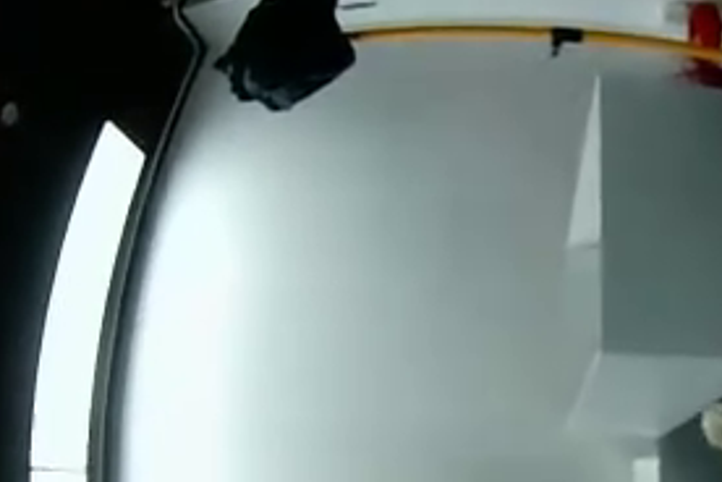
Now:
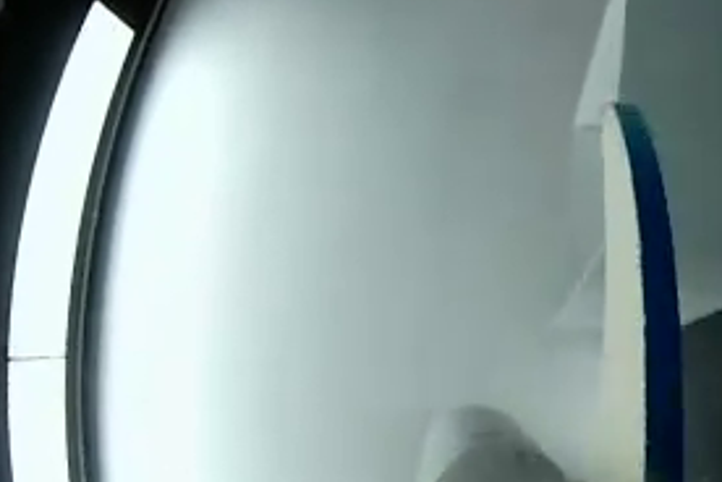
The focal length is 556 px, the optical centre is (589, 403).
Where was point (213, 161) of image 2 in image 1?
[225, 284]
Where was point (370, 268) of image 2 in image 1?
[382, 390]
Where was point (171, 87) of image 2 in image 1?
[182, 211]
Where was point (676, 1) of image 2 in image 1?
[643, 122]
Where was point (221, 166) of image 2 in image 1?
[233, 290]
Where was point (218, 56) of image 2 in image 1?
[226, 182]
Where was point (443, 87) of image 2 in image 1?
[442, 212]
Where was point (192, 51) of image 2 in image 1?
[201, 177]
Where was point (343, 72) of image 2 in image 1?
[346, 198]
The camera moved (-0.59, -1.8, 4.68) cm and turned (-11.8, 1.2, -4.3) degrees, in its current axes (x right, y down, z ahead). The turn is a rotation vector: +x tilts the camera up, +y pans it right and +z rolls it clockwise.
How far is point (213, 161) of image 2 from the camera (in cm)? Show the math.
Match in image 1: (225, 284)
Lens distortion: too large to triangulate
Depth by eye ≈ 138.0 cm
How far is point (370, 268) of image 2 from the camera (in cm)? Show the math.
Match in image 1: (382, 390)
Lens distortion: too large to triangulate
Depth by eye ≈ 148.2 cm
